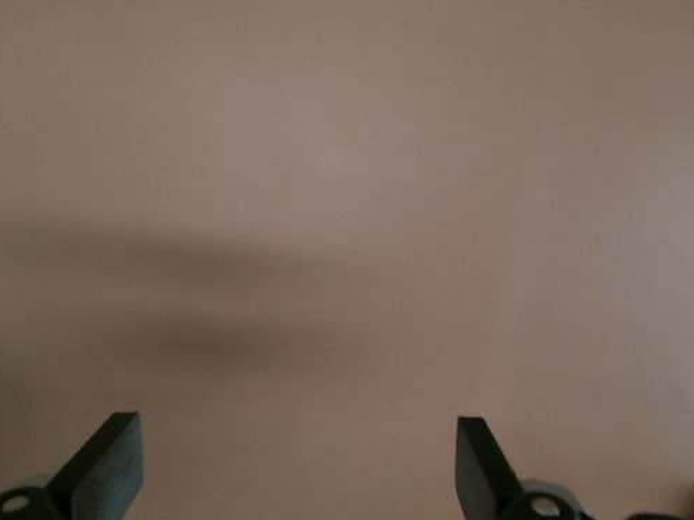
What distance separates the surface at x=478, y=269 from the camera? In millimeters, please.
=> Roughly 468 mm from the viewpoint.
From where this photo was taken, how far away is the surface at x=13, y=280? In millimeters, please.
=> Somewhere near 401 mm.
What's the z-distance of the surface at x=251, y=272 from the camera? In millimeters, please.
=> It's about 433 mm away.
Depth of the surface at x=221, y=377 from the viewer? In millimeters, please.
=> About 440 mm.
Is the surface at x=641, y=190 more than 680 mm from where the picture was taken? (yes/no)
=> no
